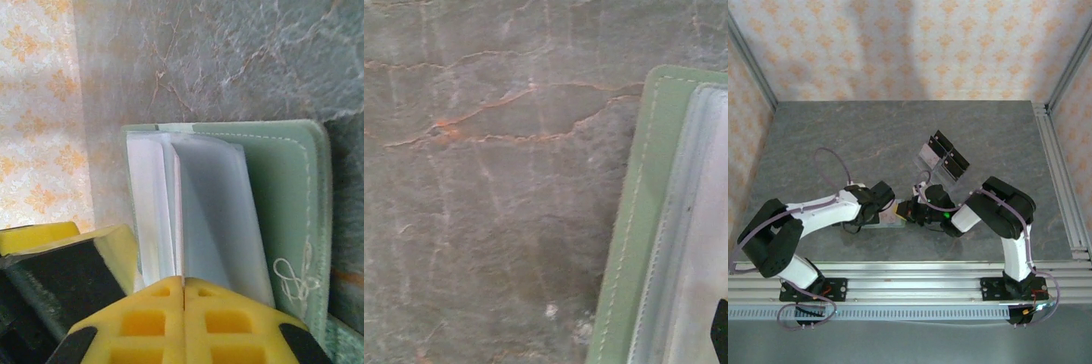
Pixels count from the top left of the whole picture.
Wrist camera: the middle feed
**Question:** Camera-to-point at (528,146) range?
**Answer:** 12.3cm

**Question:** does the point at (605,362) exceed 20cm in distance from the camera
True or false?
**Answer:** false

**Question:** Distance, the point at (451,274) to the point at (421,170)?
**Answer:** 4.0cm

